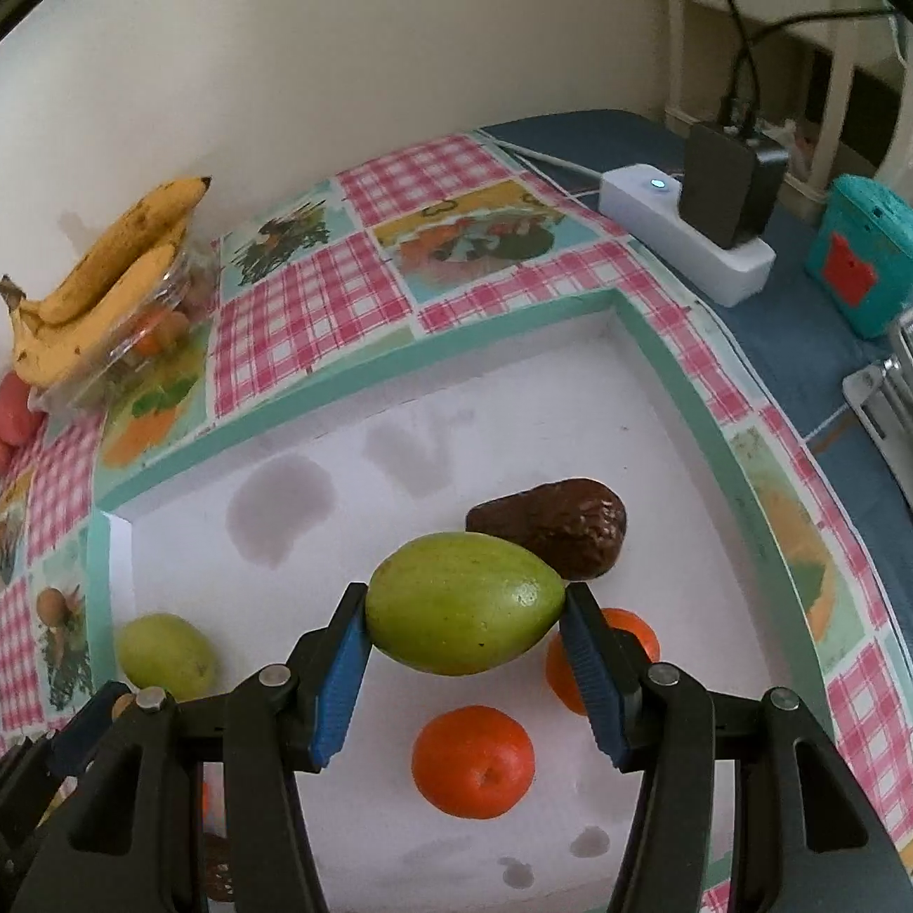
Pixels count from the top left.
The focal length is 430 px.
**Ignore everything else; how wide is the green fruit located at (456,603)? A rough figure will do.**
0.05 m

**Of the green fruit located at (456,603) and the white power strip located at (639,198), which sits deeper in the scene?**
the white power strip

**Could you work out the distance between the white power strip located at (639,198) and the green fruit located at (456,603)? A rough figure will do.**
0.25 m

